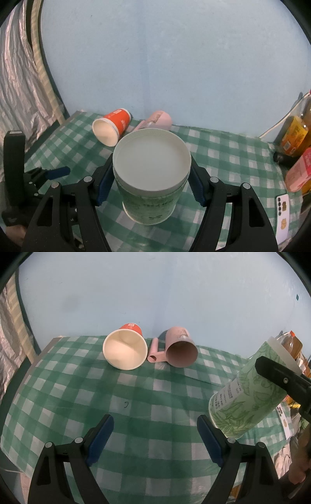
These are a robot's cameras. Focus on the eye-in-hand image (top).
Could you tell me how far apart the green leaf-print cup @ (151,201) and the green checked tablecloth @ (223,155) really are? In millimetres, please. No need to be exact. Leave out the unit. 289
Compute the depth of the green checked tablecloth @ (223,155) in camera coordinates. In millimetres, please. No need to be exact. Leave out the unit. 285
is the camera less than 200 millimeters away from the green leaf-print cup @ (151,201)
(Y/N) Y
Tell me the distance between the camera and the spot at pixel (249,110). In millimetres, please. No need to be exact. Leave out the unit. 271
How far back from the lens is the spot at pixel (241,135)? In millimetres, please. No need to be exact. Leave out the unit. 327
Which lies at a shorter distance from the camera: the spot at pixel (70,135) or the spot at pixel (208,50)? spot at pixel (208,50)
Report the depth value at the spot at pixel (206,120). In millimetres, please. No need to be exact. Leave out the unit. 349
